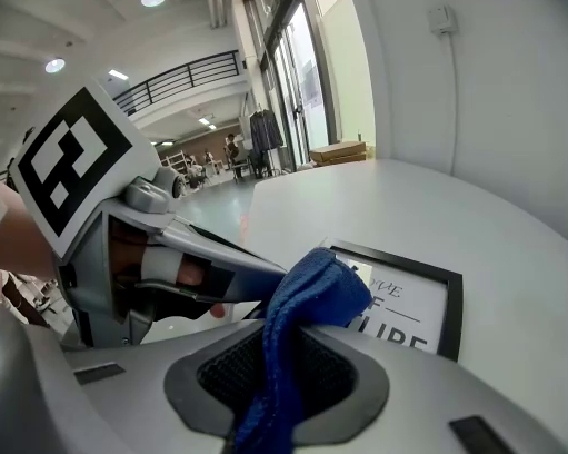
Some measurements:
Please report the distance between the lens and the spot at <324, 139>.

approximately 1.77 metres

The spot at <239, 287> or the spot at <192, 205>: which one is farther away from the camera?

the spot at <192, 205>

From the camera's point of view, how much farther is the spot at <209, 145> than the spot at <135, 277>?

approximately 4.18 metres

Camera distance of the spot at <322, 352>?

approximately 0.07 metres

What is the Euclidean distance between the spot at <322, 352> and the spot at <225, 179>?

approximately 4.99 metres

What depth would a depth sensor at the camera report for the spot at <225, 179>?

approximately 4.55 metres

